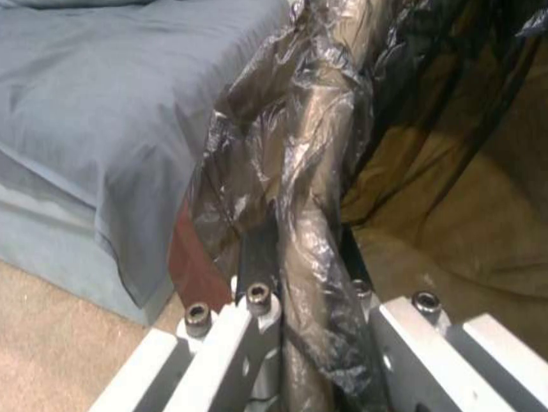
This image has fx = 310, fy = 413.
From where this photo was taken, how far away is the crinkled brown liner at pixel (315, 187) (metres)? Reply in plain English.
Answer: The crinkled brown liner at pixel (315, 187) lies at roughly 0.102 m from the camera.
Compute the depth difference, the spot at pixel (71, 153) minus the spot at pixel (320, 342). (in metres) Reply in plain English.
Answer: The front-to-back separation from the spot at pixel (320, 342) back to the spot at pixel (71, 153) is 0.279 m.
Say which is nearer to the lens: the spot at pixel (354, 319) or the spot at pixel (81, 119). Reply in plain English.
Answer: Of the spot at pixel (354, 319) and the spot at pixel (81, 119), the camera is closer to the spot at pixel (354, 319).
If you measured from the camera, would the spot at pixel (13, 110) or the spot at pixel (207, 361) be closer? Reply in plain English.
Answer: The nearer to the camera, of the spot at pixel (13, 110) and the spot at pixel (207, 361), is the spot at pixel (207, 361).
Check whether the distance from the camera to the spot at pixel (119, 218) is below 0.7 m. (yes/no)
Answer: yes
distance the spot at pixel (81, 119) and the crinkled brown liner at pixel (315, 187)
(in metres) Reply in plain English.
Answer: Taking depth into account, the spot at pixel (81, 119) and the crinkled brown liner at pixel (315, 187) are 0.397 m apart.
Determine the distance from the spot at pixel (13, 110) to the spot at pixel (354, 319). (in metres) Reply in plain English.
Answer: A straight line from the spot at pixel (13, 110) to the spot at pixel (354, 319) would be 0.512 m long.
